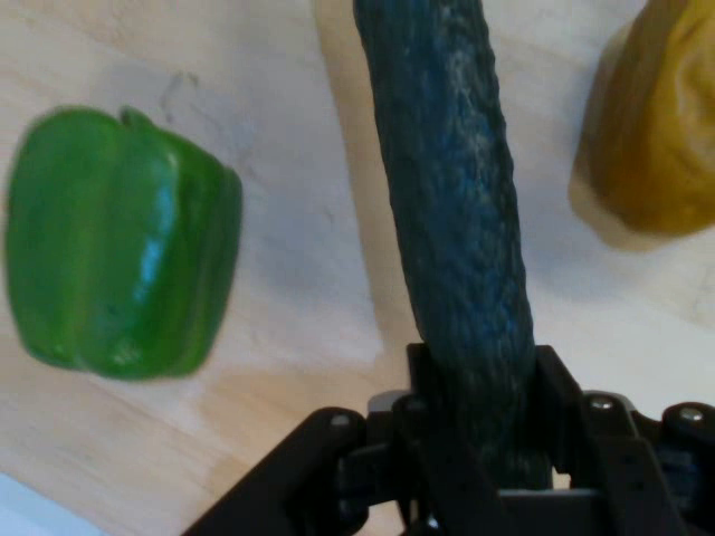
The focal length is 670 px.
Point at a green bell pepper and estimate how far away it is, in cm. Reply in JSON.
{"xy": [117, 245], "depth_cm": 21.1}
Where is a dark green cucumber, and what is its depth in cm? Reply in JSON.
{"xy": [453, 212], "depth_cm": 15.2}
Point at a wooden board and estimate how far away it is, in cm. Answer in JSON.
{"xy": [295, 223], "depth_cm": 27.5}
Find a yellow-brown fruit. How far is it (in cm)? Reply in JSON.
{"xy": [659, 124], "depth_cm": 19.9}
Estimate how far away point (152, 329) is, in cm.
21.7
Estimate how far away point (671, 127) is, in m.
0.198
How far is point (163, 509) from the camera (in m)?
0.264
